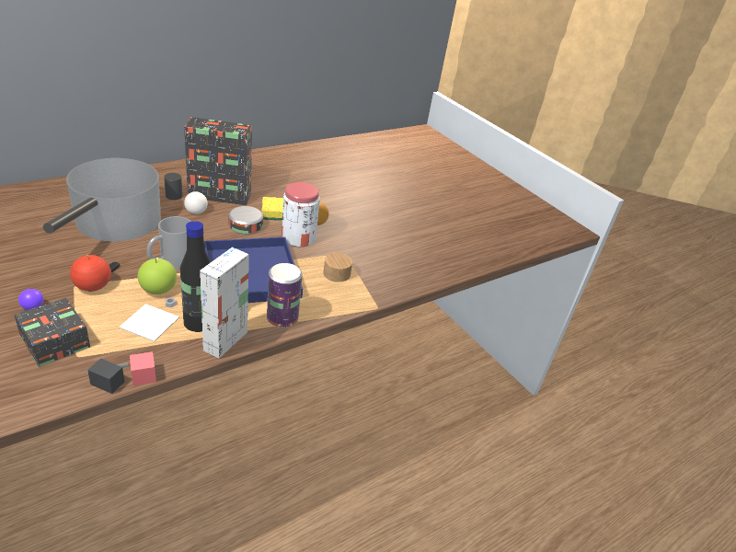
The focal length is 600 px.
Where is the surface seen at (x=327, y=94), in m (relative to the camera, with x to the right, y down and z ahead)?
(-0.131, -0.580, 1.899)

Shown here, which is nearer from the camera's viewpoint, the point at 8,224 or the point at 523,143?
the point at 8,224

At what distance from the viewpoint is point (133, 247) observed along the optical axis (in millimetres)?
1376

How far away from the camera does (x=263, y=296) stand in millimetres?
1273

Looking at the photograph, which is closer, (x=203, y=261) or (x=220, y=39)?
(x=203, y=261)

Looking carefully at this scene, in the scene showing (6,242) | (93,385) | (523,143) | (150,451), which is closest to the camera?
(93,385)

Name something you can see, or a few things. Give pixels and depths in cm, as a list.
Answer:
- cube (143, 368): 103.8 cm
- can (283, 294): 116.8 cm
- cylinder (338, 267): 135.4 cm

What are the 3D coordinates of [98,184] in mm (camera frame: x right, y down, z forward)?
(-668, -227, 1477)

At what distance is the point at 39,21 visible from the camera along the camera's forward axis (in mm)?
1354

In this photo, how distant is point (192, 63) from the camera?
160.4cm

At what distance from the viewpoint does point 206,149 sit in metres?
1.495

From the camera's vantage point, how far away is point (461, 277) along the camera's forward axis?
145.7cm

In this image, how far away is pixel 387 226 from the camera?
159.9cm

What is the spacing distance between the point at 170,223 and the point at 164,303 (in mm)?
200

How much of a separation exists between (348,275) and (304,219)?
174 millimetres

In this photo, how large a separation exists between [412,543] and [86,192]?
1.236 metres

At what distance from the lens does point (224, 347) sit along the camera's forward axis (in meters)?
1.135

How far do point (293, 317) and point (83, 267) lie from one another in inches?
16.92
